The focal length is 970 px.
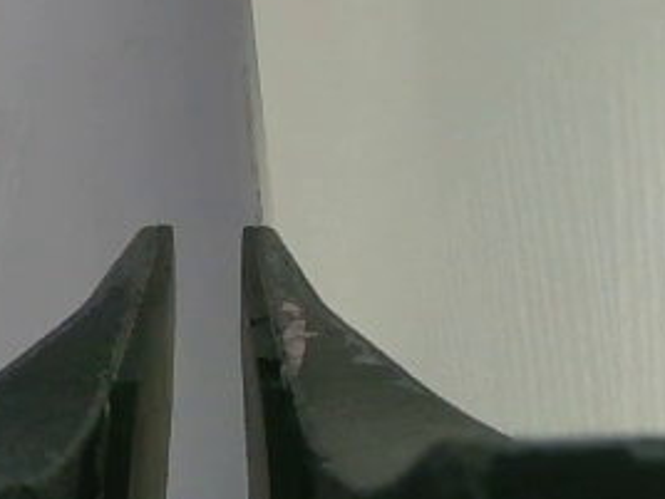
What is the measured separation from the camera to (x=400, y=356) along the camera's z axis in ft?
1.451

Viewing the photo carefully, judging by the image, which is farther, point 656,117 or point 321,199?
point 321,199

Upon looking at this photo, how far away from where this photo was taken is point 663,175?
0.351m

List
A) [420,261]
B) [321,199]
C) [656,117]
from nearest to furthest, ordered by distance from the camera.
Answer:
[656,117]
[420,261]
[321,199]

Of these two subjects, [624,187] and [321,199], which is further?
[321,199]

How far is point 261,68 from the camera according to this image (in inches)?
18.14

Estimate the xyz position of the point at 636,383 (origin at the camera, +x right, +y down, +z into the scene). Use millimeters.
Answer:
(109, 47, 375)

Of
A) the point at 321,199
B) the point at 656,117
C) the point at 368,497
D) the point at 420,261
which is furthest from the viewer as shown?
the point at 321,199

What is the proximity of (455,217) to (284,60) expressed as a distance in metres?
0.112

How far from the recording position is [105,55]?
0.465 m

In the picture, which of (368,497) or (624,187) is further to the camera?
(624,187)

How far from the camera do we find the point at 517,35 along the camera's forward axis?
0.374m

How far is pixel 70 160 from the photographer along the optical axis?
45.4 centimetres

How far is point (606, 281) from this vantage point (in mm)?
374

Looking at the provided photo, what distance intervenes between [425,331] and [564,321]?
2.57 inches

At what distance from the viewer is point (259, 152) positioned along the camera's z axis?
49.6 centimetres

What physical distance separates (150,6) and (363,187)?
0.152 metres

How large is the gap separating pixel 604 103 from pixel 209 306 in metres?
0.246

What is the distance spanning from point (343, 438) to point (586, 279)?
318 mm

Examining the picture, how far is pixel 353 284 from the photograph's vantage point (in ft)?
1.480

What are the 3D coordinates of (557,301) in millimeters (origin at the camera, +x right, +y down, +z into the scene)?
(85, 19, 388)

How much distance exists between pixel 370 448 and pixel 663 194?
0.304 meters

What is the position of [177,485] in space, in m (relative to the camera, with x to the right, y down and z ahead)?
(-0.081, 0.121, 0.513)
